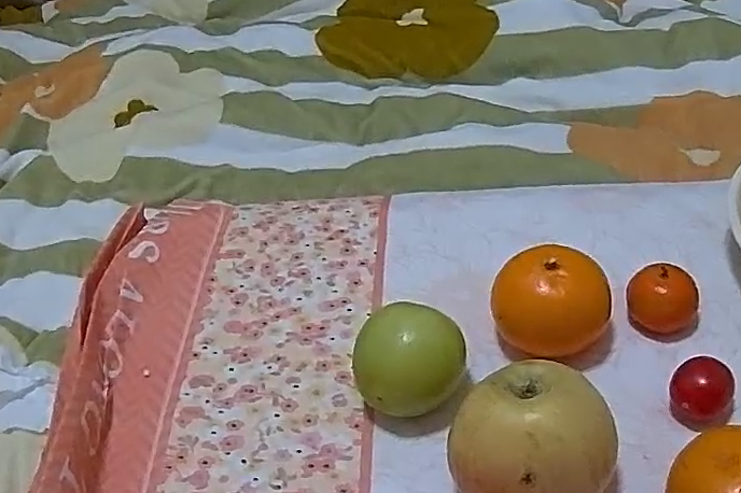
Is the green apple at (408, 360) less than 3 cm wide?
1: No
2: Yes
1
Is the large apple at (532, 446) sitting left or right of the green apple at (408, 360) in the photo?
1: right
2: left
1
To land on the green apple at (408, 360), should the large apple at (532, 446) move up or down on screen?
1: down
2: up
2
